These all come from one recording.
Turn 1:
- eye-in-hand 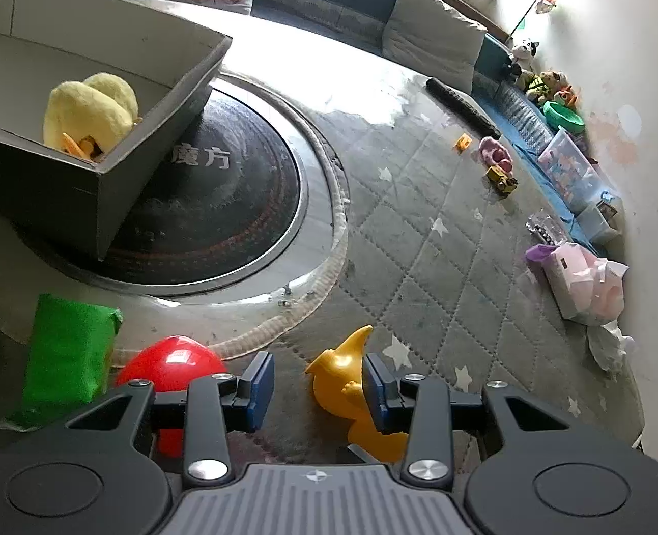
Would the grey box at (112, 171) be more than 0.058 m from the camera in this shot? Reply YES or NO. YES.
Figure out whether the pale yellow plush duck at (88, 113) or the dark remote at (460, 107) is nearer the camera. The pale yellow plush duck.
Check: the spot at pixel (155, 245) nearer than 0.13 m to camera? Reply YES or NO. NO.
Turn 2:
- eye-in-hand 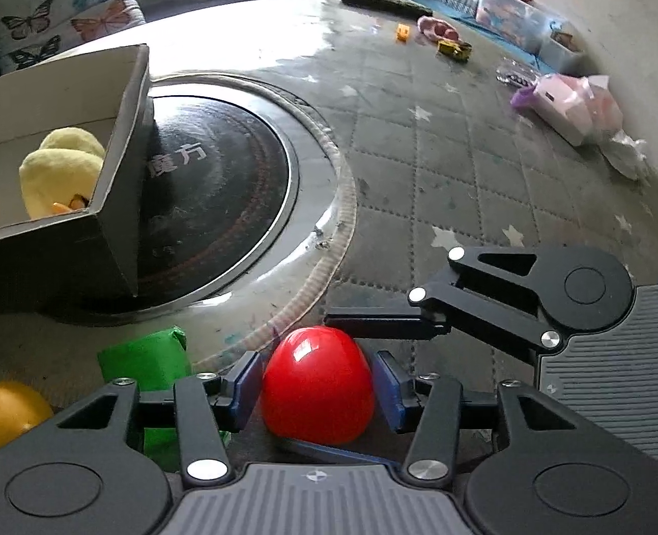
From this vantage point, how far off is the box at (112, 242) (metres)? 0.152 m.
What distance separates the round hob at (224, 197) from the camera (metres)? 0.241 m.
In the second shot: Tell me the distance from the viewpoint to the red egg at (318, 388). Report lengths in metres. 0.142 m.
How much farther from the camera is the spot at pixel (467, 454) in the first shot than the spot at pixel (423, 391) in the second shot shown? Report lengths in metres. 0.111 m.
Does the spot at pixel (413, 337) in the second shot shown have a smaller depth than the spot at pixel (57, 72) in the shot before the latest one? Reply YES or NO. YES.
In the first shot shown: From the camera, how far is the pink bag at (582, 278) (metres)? 0.363 m.
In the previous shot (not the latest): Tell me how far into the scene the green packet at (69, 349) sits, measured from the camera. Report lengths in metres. 0.126 m.
